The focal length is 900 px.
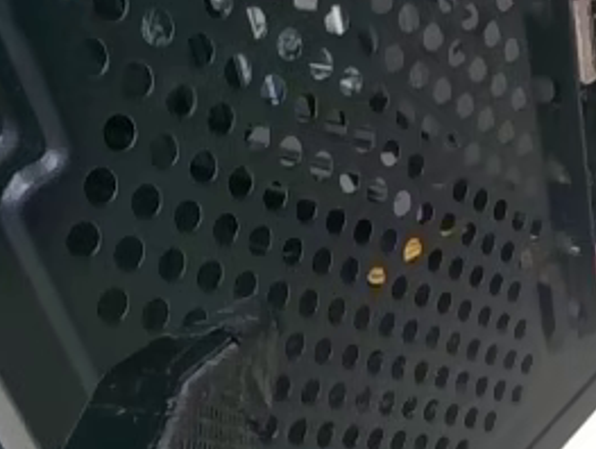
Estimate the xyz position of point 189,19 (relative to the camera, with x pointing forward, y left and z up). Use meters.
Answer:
(0.127, 0.014, 0.028)

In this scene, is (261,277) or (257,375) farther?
(261,277)

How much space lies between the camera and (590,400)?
23.0 centimetres

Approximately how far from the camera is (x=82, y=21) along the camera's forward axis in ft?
0.390

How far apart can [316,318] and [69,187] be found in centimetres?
5.0

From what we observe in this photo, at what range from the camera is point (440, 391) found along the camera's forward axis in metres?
0.183

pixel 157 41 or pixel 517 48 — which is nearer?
pixel 157 41

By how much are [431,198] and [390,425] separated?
46mm

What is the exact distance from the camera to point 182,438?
0.075m

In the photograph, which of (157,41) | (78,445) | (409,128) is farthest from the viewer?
(409,128)

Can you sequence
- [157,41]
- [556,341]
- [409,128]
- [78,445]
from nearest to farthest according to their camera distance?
[78,445]
[157,41]
[409,128]
[556,341]

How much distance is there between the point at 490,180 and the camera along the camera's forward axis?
0.180 meters

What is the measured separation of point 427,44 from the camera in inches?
6.25

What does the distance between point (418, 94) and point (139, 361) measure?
8.7cm

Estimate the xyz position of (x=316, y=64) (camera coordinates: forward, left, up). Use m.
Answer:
(0.144, -0.003, 0.025)

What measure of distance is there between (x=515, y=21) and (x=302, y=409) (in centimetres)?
8.6

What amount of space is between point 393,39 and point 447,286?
0.171 feet

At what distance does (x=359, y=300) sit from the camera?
0.161 m

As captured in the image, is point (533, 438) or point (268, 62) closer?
point (268, 62)

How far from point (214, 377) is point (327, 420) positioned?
0.261 ft

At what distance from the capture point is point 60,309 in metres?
0.124

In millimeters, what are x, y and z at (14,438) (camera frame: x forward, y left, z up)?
(131, 39, -30)

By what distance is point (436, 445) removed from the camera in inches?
7.42
